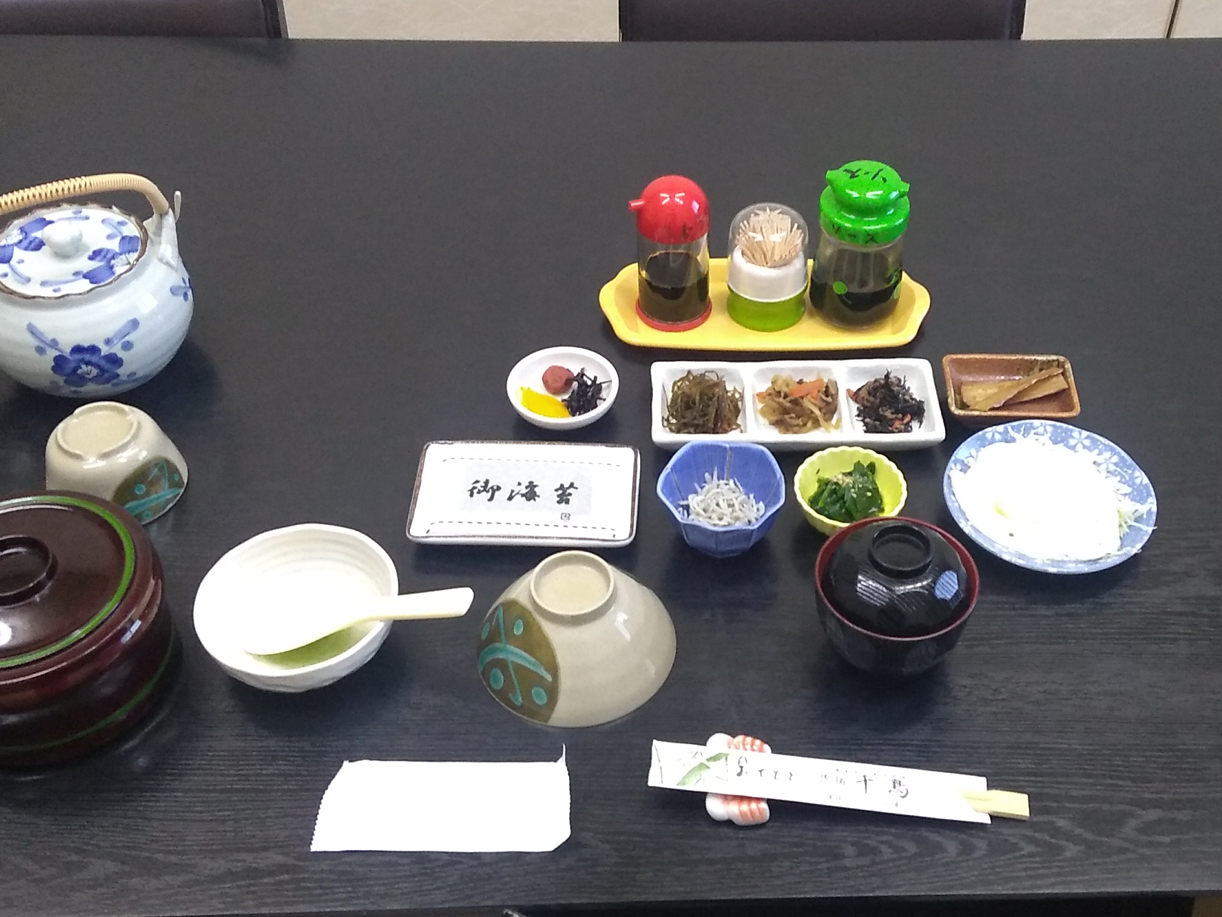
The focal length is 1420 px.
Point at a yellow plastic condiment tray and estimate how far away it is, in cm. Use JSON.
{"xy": [759, 342], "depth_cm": 105.9}
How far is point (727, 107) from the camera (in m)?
1.278
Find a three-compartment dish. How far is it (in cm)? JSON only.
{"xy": [848, 395], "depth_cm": 100.9}
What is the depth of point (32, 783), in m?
0.795
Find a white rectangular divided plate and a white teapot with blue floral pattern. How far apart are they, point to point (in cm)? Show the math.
White rectangular divided plate: at (803, 369), depth: about 102.3 cm
White teapot with blue floral pattern: at (65, 288), depth: about 93.7 cm
Gap in the image plane: about 49.5 cm
Depth gap = 102.3 - 93.7 = 8.6 cm
Straight-line distance = sqrt(gap in the image plane^2 + depth gap^2) = sqrt(49.5^2 + 8.6^2) = 50.2 cm
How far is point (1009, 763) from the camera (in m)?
0.813
